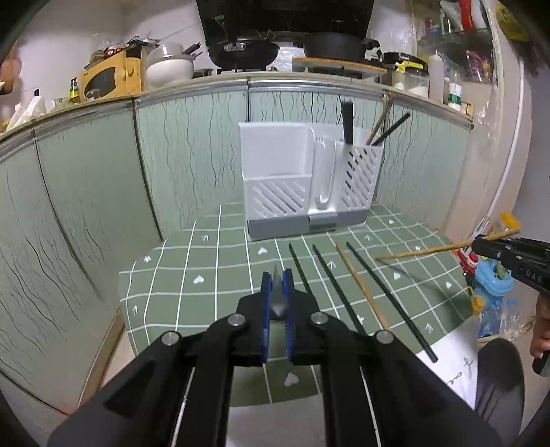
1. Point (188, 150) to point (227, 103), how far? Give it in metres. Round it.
Around 0.22 metres
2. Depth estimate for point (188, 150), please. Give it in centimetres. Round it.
Around 67 centimetres
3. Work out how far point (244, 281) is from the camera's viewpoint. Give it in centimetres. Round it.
Around 28 centimetres
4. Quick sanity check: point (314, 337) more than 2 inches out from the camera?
Yes
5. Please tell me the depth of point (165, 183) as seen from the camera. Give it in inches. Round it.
Around 29 inches
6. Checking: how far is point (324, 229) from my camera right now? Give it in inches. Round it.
Around 15 inches
